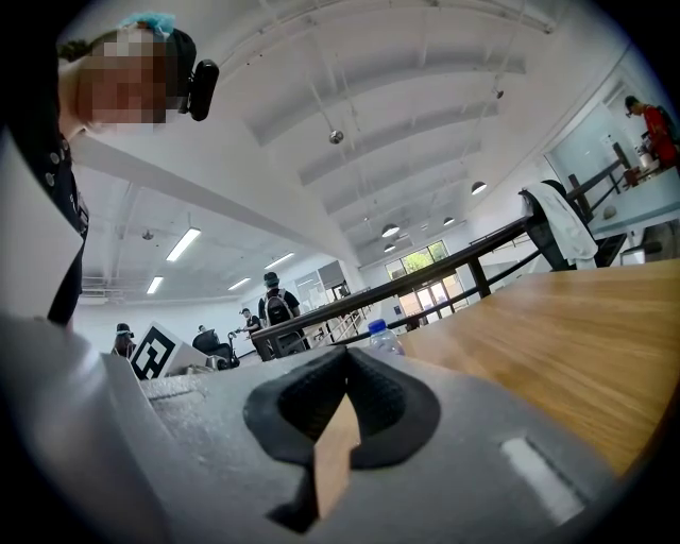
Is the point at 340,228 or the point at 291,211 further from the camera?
the point at 340,228

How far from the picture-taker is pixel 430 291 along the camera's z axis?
6.144 metres

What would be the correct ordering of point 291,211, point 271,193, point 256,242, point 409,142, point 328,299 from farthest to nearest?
point 328,299, point 256,242, point 409,142, point 291,211, point 271,193

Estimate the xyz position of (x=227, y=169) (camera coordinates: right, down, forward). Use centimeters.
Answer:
(-115.4, -98.0, 124.7)

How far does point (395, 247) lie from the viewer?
6170 mm

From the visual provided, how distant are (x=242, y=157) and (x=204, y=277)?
16.716ft

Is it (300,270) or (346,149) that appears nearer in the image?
(346,149)

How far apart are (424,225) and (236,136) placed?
6542 mm

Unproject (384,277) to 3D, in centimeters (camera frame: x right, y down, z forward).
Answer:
(149.3, 36.6, 590.1)

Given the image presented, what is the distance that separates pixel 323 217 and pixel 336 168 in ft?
4.436

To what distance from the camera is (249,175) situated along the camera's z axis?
1586 millimetres

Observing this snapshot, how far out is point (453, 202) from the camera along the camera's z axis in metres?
5.788

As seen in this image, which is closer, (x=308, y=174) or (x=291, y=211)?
(x=291, y=211)

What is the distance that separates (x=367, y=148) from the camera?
9.828 ft

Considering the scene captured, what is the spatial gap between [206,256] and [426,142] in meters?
6.576

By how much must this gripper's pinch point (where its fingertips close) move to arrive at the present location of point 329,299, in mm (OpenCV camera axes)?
(-472, 996, 5248)

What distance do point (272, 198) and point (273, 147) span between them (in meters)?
1.175

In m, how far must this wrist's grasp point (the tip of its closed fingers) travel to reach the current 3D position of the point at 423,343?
0.589

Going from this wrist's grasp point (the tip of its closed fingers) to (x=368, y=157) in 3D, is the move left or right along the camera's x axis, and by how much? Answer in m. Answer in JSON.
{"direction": "right", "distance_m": 0.551}

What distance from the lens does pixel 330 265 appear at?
557.4 centimetres

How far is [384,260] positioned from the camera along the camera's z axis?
20.097 feet

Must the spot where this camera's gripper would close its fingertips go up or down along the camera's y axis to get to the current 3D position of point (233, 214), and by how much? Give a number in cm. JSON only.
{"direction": "up", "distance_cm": 59.3}

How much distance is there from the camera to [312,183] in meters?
3.378

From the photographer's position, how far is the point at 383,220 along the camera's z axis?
5904 millimetres

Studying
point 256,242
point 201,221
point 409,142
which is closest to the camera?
point 201,221

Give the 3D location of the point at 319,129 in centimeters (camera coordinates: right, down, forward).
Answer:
(-43.4, -242.8, 228.2)

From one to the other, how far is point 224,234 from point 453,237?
833.6 cm
